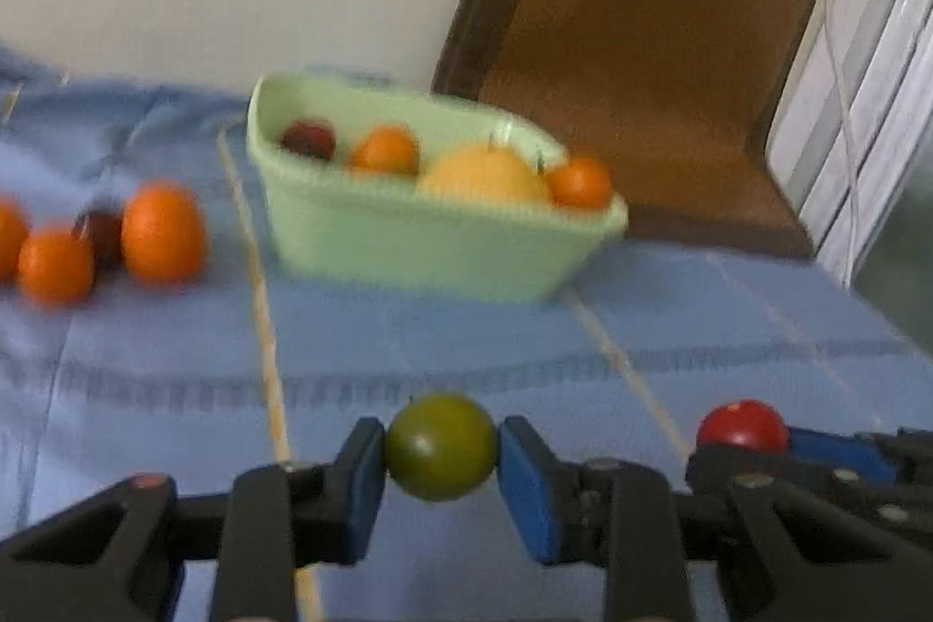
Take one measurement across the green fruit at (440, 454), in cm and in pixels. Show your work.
Actual size ≈ 2.5 cm
Edge pixels: (440, 393), (440, 501)
Size in the image = 501 - 393 = 108 px
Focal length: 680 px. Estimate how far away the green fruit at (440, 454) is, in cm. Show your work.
Depth = focal length · actual size / size in the image = 680 · 2.5 / 108 = 15.7 cm
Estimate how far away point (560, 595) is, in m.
0.179
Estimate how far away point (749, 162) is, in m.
0.635
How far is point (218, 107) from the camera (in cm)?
42.2
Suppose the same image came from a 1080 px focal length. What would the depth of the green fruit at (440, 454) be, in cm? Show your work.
Depth = focal length · actual size / size in the image = 1080 · 2.5 / 108 = 25.0 cm
